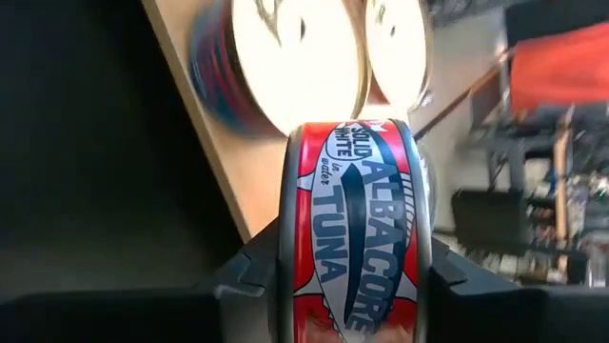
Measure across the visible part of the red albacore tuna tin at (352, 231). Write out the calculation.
Physical span ≈ 3.4 cm
Opposite edges: (281, 231), (430, 231)
Span in the image = 430 - 281 = 149 px
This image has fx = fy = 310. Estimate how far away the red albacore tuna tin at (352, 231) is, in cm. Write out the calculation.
Distance from the camera = focal length * physical span / span in the image = 310 * 3.4 / 149 = 7.1 cm
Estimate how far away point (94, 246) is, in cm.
15.0
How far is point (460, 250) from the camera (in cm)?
321.4
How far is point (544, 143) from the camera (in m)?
2.796
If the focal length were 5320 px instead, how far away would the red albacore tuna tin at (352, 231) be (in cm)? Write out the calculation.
Distance from the camera = focal length * physical span / span in the image = 5320 * 3.4 / 149 = 121.4 cm
